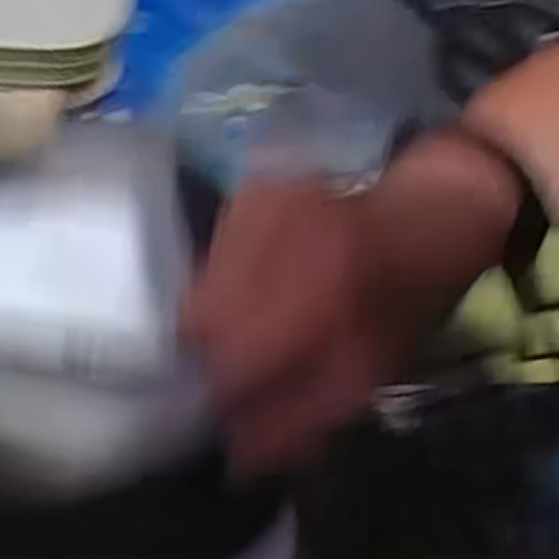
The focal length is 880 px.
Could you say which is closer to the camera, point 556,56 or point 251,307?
point 251,307

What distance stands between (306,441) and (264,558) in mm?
47

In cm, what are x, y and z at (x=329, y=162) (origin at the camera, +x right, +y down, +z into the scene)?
(3.6, -8.1, 63.6)

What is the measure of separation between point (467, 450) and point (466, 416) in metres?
0.02

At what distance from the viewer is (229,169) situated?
2.106 feet

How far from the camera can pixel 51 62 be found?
0.61m

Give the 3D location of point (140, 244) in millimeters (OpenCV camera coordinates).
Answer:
(-55, -13, 358)

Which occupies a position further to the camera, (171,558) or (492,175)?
(492,175)

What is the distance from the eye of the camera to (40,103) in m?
0.64

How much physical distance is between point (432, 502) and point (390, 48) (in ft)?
1.16

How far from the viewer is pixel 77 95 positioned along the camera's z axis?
25.15 inches

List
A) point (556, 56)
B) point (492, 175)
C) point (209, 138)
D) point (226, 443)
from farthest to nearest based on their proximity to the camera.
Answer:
1. point (209, 138)
2. point (556, 56)
3. point (492, 175)
4. point (226, 443)

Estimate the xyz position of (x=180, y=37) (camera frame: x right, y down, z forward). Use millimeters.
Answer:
(-76, -185, 719)

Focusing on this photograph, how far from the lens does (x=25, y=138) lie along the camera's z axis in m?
0.66

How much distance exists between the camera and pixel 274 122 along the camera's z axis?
2.194ft

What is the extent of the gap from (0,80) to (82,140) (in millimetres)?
71

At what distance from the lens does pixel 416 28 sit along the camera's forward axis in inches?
28.11

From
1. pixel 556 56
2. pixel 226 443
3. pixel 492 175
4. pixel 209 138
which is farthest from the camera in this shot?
pixel 209 138

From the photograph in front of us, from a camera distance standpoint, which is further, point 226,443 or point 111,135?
point 111,135

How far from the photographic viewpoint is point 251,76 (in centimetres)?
69.6

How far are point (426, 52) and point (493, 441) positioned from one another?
310 mm

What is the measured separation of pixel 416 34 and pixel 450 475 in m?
0.35

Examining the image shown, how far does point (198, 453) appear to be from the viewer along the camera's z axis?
0.843 ft
